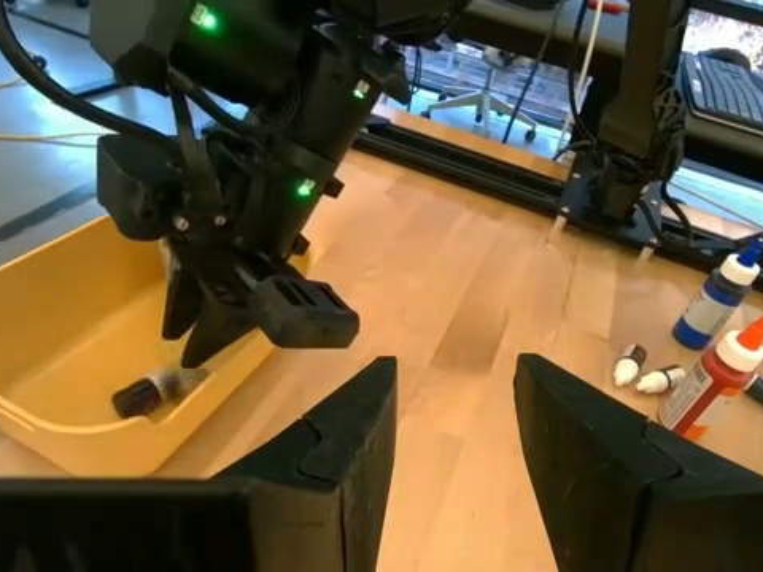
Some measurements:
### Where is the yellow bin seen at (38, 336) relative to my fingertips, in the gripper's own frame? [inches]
10.2in to the left / 3.5in down / 8.2in forward

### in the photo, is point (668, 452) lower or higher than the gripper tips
lower

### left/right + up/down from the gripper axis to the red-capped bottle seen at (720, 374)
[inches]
8.1in to the right / 4.9in down

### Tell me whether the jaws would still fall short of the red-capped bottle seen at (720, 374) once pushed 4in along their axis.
yes

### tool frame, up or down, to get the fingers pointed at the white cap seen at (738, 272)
down

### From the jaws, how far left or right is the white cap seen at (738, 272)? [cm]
27.0cm to the right

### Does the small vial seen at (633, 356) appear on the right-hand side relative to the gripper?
yes

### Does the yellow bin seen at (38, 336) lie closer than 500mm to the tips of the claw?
yes

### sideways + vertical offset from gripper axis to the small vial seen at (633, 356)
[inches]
7.1in to the right / 6.0in down

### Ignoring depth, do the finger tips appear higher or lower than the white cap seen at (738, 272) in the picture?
lower

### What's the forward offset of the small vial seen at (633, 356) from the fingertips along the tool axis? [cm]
30.6cm

